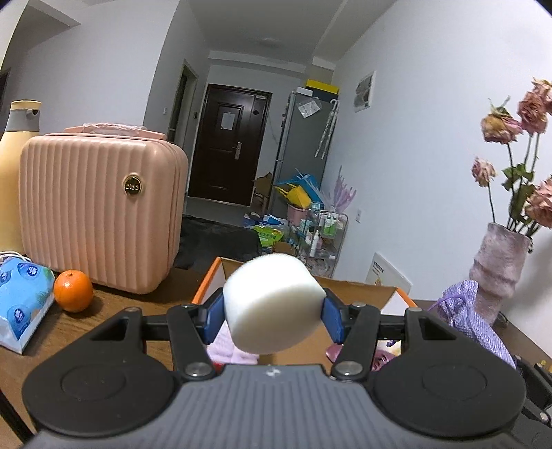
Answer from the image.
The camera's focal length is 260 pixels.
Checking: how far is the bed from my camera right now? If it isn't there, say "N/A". N/A
What's the z-distance of the spot at pixel 127,370 from the camera? about 2.1in
Which of the spot at pixel 257,193 and the spot at pixel 56,191 is the camera farther from? the spot at pixel 257,193
how far is the spot at pixel 300,249 from the pink ribbed case at 100,211 in real life
If it isn't there, say "N/A". about 78.9in
